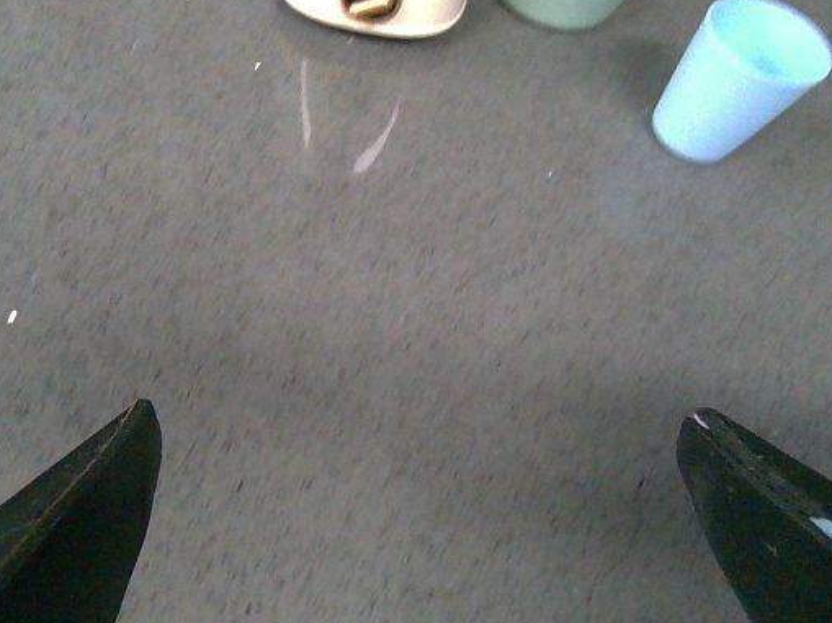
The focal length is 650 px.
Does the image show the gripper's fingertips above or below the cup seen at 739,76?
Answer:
Below
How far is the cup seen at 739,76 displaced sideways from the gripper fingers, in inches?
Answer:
8.3 in right
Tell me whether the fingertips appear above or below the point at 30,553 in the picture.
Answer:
Above
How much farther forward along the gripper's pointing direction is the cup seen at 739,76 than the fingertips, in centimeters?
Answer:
About 30.5 cm
